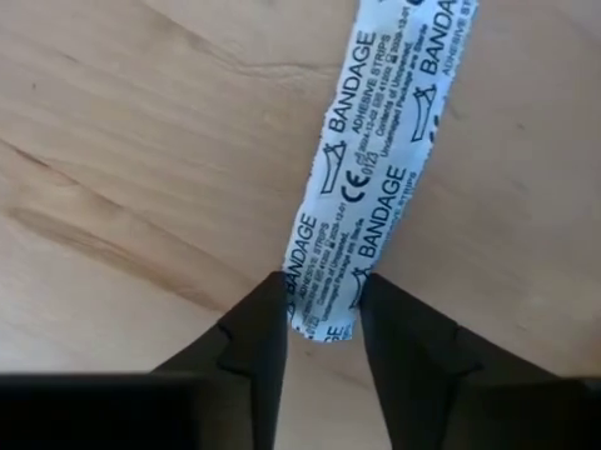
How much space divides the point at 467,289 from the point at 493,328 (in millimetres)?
13

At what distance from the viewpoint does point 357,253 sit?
9.7cm

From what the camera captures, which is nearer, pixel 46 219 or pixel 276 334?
pixel 276 334

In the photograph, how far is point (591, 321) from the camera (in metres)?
0.106

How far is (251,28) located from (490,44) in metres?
0.053

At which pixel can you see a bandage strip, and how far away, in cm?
(373,163), 9.1 cm

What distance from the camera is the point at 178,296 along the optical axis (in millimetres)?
104

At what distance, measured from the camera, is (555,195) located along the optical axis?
9.8 centimetres

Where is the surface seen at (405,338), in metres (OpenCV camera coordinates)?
(0.020, 0.021, 0.077)

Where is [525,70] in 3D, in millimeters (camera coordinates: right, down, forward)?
(51, -35, 92)

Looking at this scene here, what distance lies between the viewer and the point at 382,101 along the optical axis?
8.8 cm

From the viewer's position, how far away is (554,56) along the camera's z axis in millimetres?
91

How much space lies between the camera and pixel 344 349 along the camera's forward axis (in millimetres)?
108

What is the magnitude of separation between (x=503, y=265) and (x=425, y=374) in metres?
0.047

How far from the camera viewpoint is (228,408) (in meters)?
0.044

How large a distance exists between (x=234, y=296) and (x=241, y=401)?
55 millimetres
